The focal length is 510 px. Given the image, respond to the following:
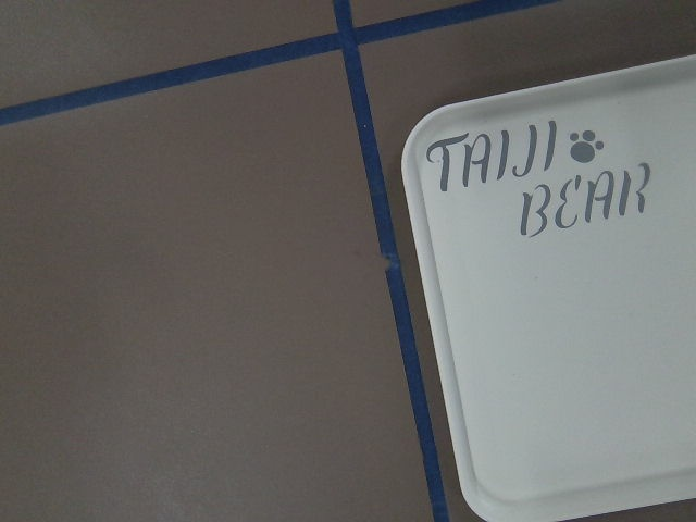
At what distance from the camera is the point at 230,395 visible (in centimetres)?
33.1

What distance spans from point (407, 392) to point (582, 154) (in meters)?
0.181

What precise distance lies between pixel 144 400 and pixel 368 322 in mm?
157

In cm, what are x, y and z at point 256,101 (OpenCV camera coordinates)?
(-5.6, -9.9, 30.7)

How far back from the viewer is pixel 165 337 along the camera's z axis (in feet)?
1.077

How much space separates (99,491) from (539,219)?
340mm

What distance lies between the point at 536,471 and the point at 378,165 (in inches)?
8.67

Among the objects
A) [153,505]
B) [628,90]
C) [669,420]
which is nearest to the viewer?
[628,90]

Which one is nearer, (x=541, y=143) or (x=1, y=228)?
(x=541, y=143)

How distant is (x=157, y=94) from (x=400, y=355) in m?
0.222

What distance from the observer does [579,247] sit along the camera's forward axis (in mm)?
308

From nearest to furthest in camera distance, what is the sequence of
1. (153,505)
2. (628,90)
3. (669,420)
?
(628,90), (669,420), (153,505)

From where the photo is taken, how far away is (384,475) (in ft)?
1.092

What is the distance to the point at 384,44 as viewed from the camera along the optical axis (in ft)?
0.985

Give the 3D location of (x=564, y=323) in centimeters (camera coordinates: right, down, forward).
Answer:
(13.4, 3.7, 31.4)

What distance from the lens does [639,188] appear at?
0.994 ft

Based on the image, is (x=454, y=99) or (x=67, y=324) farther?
(x=67, y=324)

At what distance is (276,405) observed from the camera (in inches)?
13.02

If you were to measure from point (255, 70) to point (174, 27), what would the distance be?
54 millimetres

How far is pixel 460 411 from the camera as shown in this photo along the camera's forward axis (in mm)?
322

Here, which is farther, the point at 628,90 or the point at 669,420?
the point at 669,420

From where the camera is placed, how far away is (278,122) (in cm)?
30.8

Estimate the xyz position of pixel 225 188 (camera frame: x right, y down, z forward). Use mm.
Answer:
(-76, -47, 315)
